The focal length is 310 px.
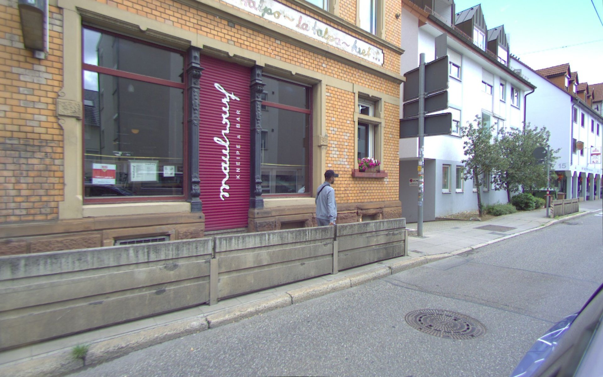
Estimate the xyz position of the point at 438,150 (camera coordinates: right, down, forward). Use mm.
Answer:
(6735, -1575, 14923)

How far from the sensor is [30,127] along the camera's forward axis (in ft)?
13.2

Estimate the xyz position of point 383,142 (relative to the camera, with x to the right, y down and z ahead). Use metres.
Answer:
(2.43, -1.15, 8.78)

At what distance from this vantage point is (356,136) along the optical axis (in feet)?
32.5

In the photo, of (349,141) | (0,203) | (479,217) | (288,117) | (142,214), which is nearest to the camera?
(0,203)

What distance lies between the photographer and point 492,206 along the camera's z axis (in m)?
16.0

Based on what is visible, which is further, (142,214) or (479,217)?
(479,217)

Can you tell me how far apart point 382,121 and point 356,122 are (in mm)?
1262

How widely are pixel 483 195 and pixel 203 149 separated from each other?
706 inches

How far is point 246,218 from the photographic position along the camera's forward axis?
629cm

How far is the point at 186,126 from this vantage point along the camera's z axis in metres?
5.48

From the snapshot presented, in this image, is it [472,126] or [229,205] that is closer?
[229,205]

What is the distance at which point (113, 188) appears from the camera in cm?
562

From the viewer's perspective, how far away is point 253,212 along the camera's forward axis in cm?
617

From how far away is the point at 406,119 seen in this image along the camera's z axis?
9.80 metres

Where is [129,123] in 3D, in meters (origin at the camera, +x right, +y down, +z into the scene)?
(-5.73, -2.01, 10.62)

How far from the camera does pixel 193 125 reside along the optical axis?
17.6 ft

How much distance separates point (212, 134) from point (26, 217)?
2.94 m

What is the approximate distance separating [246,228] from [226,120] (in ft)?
6.81

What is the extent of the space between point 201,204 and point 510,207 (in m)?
16.0

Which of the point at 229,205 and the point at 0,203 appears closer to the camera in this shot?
the point at 0,203

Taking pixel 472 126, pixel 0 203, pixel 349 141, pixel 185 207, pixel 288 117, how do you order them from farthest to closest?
1. pixel 472 126
2. pixel 288 117
3. pixel 349 141
4. pixel 185 207
5. pixel 0 203

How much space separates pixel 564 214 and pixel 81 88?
19.9 metres
